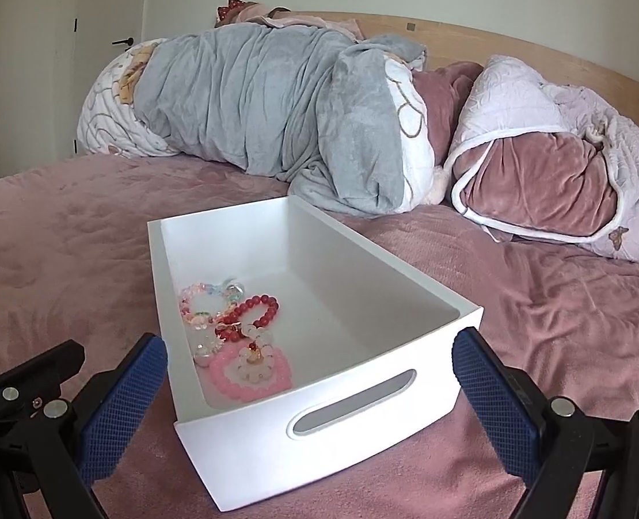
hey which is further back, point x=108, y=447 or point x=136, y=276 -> point x=136, y=276
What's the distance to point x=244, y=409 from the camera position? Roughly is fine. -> 15 cm
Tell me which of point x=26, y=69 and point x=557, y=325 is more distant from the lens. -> point x=26, y=69
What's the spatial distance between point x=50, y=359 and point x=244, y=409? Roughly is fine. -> 9 cm
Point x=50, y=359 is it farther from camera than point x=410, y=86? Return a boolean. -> false
